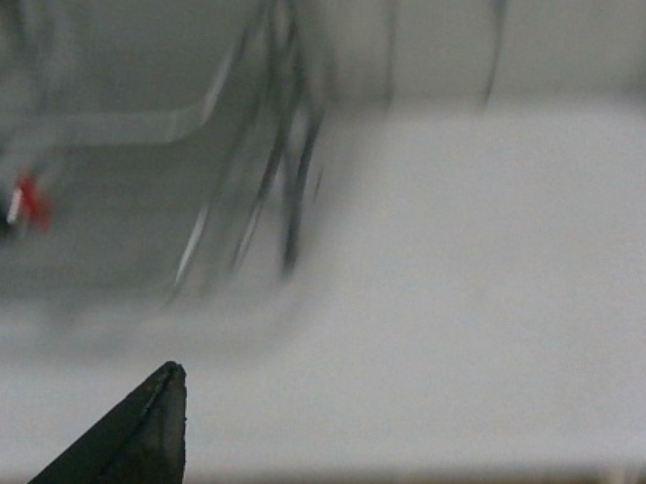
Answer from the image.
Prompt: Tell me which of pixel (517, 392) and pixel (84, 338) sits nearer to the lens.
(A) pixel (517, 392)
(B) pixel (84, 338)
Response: A

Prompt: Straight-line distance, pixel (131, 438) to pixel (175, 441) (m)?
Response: 0.015 m

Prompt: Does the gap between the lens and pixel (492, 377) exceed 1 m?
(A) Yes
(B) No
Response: B

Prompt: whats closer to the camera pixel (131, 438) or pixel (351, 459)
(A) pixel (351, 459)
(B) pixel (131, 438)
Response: B

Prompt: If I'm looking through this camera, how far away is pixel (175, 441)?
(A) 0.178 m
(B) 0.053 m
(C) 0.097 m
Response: C

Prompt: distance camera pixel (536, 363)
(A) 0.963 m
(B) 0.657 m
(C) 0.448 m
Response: C

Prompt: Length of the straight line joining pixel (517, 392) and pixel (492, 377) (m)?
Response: 0.021 m

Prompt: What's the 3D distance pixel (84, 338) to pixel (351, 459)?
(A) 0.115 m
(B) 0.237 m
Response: B

